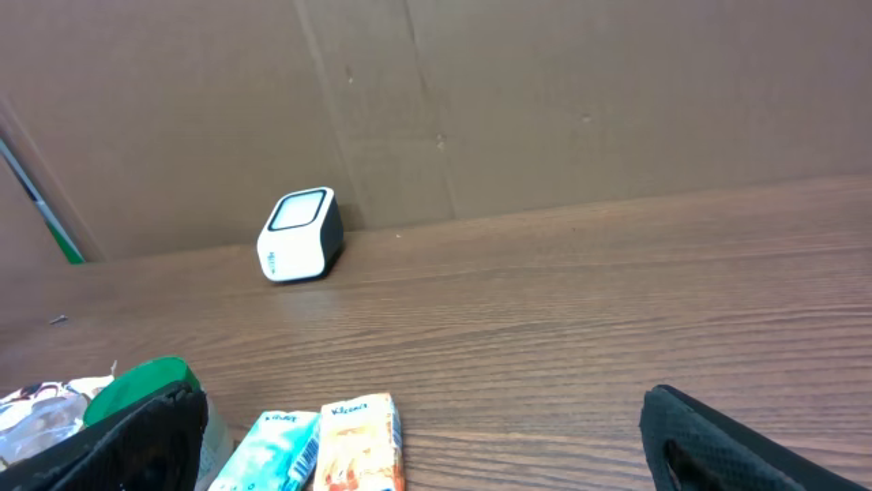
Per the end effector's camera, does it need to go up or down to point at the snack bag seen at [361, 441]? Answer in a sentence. For the jaws to point directly at the snack bag seen at [361, 441], the camera frame direction is down.
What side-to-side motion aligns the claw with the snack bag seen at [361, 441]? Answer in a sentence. Relative to the jaws, the side-to-side position of the snack bag seen at [361, 441] is 1.8 inches left.
